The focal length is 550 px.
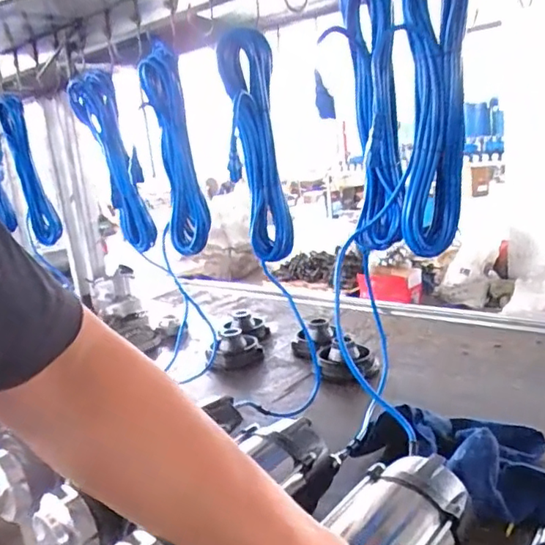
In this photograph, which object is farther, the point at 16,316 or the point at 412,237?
the point at 412,237

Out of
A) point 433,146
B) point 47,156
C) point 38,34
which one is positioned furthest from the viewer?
point 47,156

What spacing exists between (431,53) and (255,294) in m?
1.298

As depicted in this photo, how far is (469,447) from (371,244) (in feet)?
1.013

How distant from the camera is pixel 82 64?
1.230m

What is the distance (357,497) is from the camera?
612mm

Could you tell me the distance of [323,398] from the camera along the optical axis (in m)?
1.118

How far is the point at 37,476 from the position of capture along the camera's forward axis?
777 mm

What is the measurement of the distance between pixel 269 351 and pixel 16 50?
3.231 ft

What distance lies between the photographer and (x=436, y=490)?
0.586m

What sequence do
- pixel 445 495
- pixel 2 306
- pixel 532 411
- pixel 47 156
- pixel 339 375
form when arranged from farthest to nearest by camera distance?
pixel 47 156 → pixel 339 375 → pixel 532 411 → pixel 445 495 → pixel 2 306

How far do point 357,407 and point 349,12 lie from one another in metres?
0.691

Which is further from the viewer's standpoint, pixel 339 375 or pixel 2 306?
pixel 339 375

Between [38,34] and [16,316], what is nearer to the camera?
[16,316]

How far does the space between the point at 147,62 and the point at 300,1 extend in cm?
30.6

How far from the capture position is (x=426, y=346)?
1307 mm

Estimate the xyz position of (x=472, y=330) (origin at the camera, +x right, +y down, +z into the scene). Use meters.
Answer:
(0.512, 0.147, 1.417)

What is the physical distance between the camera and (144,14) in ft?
3.410

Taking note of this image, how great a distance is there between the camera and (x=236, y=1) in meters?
0.897

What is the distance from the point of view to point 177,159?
1.046 meters

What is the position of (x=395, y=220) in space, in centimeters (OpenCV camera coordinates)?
(17.7, -7.4, 79.1)

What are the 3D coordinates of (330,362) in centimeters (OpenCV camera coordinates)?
(12.5, 19.2, 118.3)

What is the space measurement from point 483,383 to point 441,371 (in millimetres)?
102
